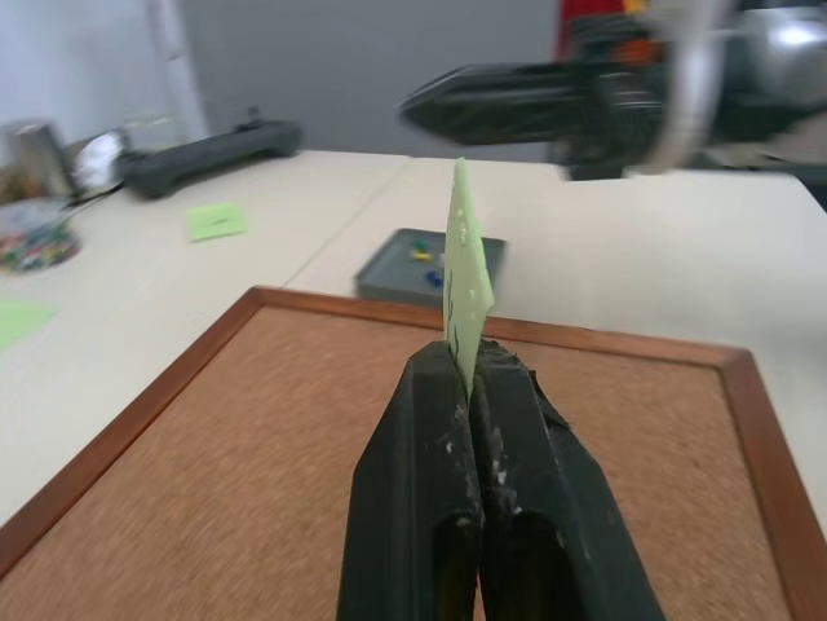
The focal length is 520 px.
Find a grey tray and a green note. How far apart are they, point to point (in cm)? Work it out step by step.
Grey tray: pixel (392, 277), depth ≈ 36.3 cm
Green note: pixel (216, 220), depth ≈ 49.5 cm
Offset across the image ≈ 18.8 cm
Depth offset = 49.5 - 36.3 = 13.2 cm
Distance = √(offset across the image² + depth offset²) = √(18.8² + 13.2²) = 23.0 cm
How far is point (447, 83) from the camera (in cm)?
18.7
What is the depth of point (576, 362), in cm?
26.3
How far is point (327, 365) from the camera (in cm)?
27.1
